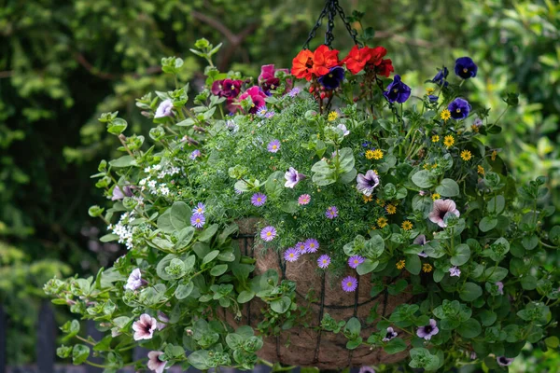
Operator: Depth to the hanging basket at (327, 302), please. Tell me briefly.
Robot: 1.47 m, roughly.
